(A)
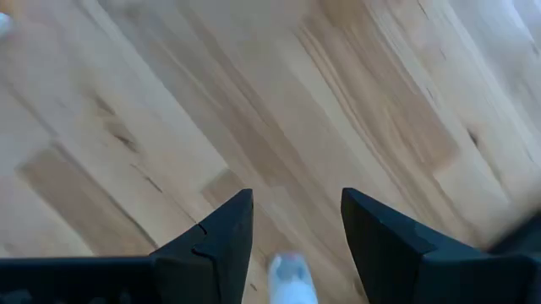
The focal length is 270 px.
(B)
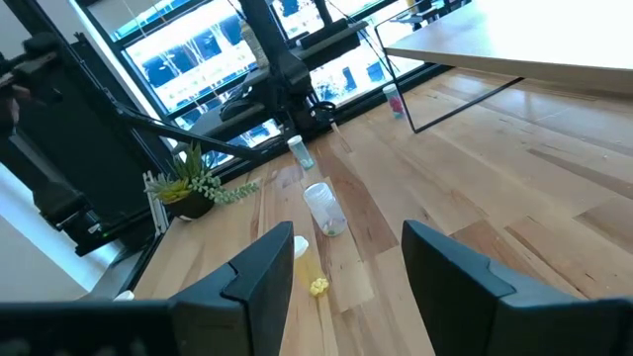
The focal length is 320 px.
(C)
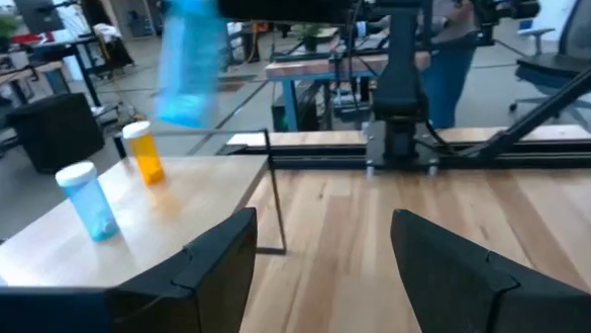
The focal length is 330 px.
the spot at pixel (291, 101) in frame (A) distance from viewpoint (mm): 221
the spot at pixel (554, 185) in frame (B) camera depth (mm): 299
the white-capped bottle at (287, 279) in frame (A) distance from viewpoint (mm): 198
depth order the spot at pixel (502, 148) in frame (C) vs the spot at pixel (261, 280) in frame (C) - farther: spot at pixel (502, 148) in frame (C)
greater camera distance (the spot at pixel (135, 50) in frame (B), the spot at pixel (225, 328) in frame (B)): spot at pixel (135, 50) in frame (B)
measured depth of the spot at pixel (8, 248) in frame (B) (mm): 2232
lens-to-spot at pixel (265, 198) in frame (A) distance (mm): 229
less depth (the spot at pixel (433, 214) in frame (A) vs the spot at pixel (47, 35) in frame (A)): spot at pixel (47, 35) in frame (A)
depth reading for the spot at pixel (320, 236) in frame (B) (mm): 402
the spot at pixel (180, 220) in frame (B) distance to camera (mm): 673
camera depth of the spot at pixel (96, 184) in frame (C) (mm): 263
